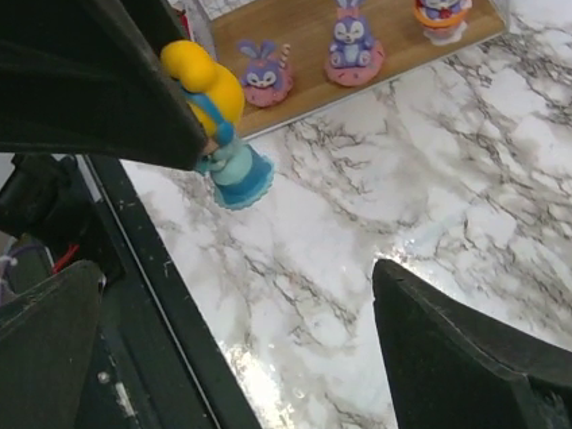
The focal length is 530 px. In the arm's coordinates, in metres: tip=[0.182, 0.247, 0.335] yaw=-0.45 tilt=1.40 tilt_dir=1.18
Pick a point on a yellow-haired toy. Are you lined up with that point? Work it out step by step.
Yellow-haired toy: pixel (242, 174)
Going straight down, the gripper lands at: (390, 415)
Offset right in the picture ~ -0.001 m
Offset up in the picture ~ 0.036 m
Picture right, in the arm's axes = (cos(yaw), sin(yaw)) = (cos(-0.45), sin(-0.45)) = (0.900, -0.435)
Picture up, in the arm's axes = (-sin(yaw), cos(yaw)) = (0.435, 0.900)
Move = offset right * picture right + offset up * picture up = -0.001 * (0.900, -0.435) + 0.036 * (0.435, 0.900) = (0.015, 0.033) m
Goal = tip + move = (0.182, 0.247) + (0.015, 0.033) = (0.197, 0.280) m
Distance to move = sqrt(0.015**2 + 0.033**2) = 0.036 m
Lined up (within 0.02 m)? 0.036 >= 0.02, so no
